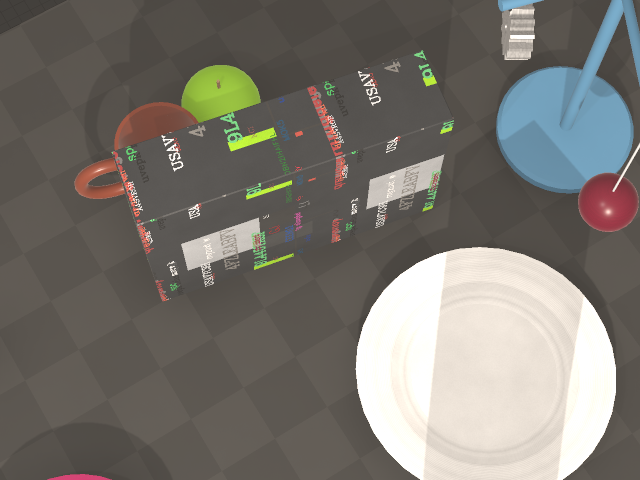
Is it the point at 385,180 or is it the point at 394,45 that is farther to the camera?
the point at 394,45

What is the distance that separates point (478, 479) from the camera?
92.3cm

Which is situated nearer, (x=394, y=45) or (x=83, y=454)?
(x=83, y=454)

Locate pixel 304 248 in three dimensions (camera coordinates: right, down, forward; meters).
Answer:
(-0.012, 0.007, 0.989)

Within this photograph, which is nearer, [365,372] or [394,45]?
[365,372]

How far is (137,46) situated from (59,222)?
16.6 cm

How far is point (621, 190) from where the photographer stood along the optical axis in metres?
0.873

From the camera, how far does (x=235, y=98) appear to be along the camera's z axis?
38.73 inches

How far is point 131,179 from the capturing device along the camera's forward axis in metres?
0.845

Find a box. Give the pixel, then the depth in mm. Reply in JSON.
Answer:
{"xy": [287, 174], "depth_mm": 848}

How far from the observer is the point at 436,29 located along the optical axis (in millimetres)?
1070

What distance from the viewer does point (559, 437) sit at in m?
0.937

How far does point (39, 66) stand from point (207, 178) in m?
0.279

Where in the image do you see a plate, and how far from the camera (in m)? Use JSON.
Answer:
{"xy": [485, 369], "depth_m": 0.962}

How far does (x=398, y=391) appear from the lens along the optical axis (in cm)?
95.0

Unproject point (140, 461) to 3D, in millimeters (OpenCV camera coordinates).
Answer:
(-131, 162, 938)

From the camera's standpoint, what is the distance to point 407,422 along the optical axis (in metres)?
0.940

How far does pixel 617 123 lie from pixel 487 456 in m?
0.291

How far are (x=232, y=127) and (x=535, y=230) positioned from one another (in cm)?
28.0
